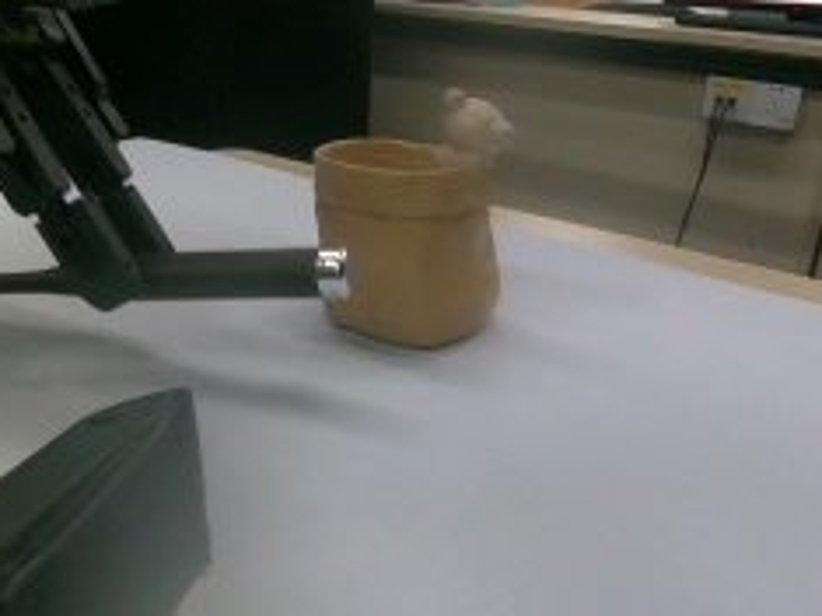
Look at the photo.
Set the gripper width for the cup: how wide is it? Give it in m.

0.074 m

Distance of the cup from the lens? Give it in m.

0.309 m

